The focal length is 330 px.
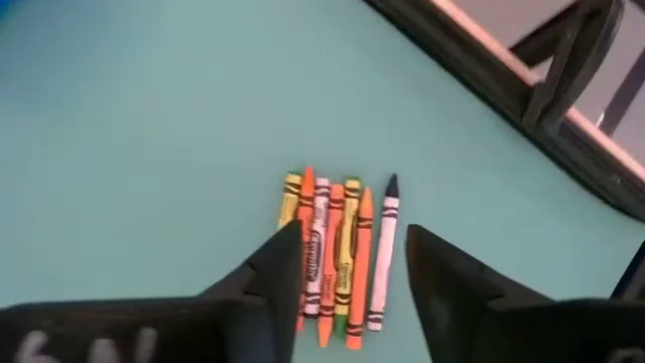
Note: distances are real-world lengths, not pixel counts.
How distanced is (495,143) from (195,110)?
18.1 cm

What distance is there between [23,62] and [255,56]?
125 millimetres

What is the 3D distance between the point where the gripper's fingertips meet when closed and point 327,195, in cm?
7.3

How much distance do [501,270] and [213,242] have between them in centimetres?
16.9

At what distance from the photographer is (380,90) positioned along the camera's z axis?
198 mm

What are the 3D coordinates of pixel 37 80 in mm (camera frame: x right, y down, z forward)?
(-159, -57, 178)

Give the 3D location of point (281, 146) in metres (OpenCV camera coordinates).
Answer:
(-0.026, -0.021, 0.189)

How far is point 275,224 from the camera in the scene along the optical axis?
7.28 inches

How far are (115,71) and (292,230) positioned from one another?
158mm

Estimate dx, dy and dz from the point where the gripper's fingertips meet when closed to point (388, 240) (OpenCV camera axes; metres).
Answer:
(0.024, 0.014, 0.076)

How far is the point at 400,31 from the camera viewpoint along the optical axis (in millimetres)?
204

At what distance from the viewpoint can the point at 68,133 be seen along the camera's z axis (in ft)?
0.582

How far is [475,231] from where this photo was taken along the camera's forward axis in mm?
196

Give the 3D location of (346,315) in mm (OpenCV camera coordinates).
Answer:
(11, 72, 179)

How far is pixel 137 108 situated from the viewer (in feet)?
0.599

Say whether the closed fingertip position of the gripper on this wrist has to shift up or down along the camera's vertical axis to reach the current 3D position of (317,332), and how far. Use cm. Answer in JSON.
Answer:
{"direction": "down", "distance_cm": 6.4}

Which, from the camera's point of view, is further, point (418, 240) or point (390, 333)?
point (390, 333)

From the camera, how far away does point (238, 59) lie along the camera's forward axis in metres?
0.191

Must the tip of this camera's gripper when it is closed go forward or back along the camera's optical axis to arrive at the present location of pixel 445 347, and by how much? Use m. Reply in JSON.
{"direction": "back", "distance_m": 0.031}

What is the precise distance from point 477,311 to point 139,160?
0.180 meters

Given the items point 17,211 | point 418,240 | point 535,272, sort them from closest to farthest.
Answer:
point 418,240
point 17,211
point 535,272

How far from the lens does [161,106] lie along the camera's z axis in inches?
7.25

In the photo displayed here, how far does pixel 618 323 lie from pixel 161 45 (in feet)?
0.719

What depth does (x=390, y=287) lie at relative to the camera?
0.188 m

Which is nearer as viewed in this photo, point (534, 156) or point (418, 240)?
point (418, 240)

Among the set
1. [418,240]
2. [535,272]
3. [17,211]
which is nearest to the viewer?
[418,240]

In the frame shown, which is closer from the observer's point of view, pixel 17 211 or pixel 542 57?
pixel 17 211
